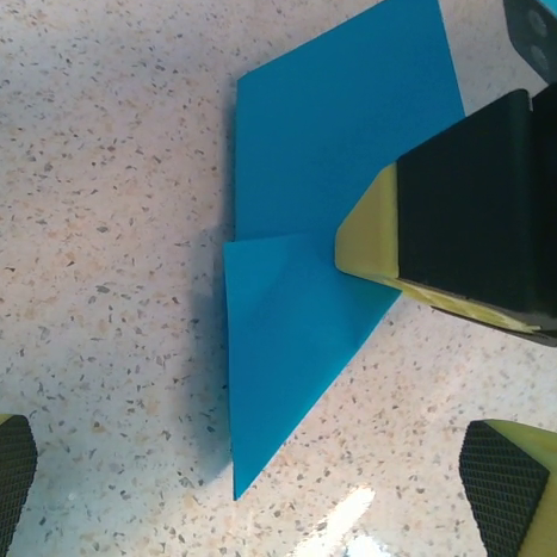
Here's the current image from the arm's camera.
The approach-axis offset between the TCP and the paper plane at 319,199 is twelve centimetres.
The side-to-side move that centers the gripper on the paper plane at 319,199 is three centimetres to the right.
